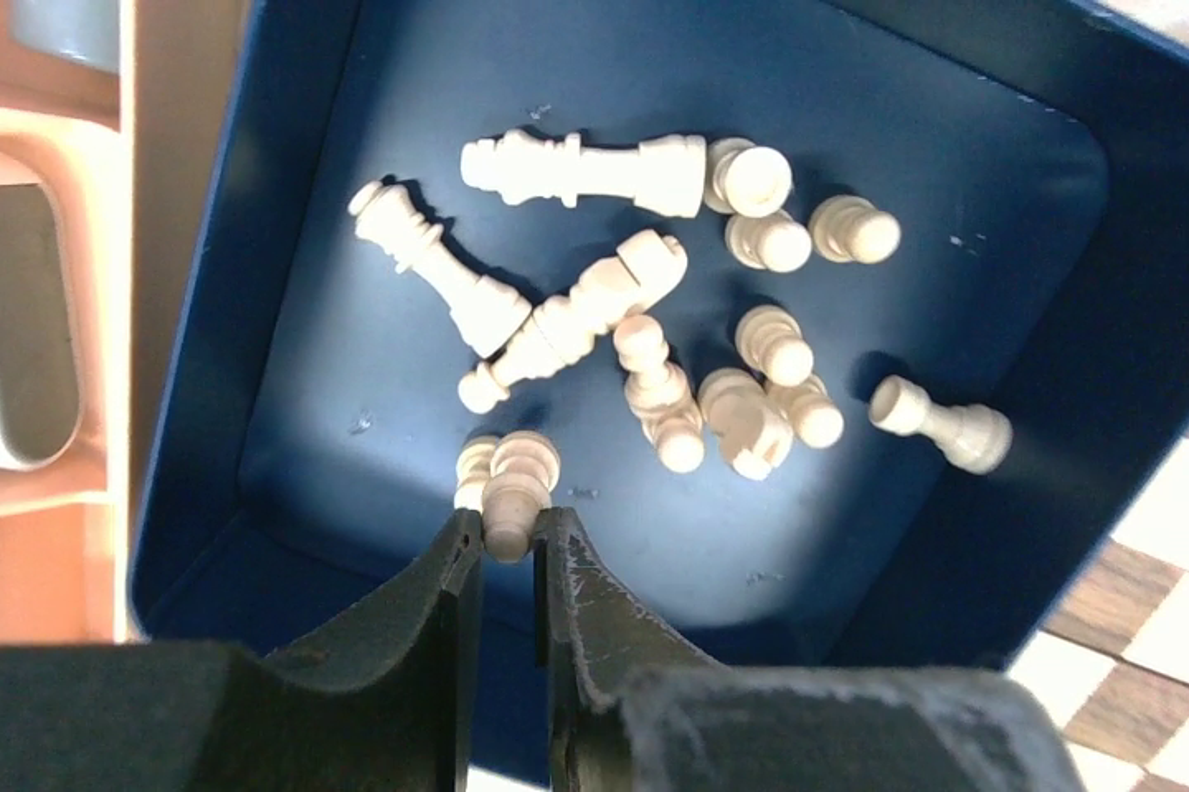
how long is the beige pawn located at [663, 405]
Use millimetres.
Approximately 38 millimetres.

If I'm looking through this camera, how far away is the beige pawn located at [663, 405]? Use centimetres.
Around 18 centimetres.

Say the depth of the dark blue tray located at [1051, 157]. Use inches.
7 inches, roughly.

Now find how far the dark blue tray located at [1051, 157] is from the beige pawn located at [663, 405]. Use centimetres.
Roughly 11 centimetres.

